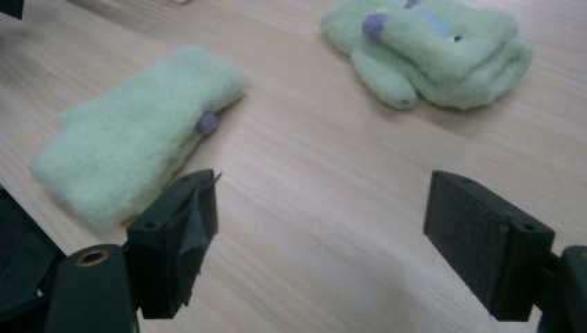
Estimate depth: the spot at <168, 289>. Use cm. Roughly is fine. 7 cm
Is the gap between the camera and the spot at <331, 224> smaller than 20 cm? Yes
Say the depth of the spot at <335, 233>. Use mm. 136 mm
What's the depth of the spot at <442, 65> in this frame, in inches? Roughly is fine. 6 in
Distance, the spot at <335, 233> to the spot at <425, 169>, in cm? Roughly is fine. 6 cm
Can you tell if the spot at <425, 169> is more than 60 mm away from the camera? Yes
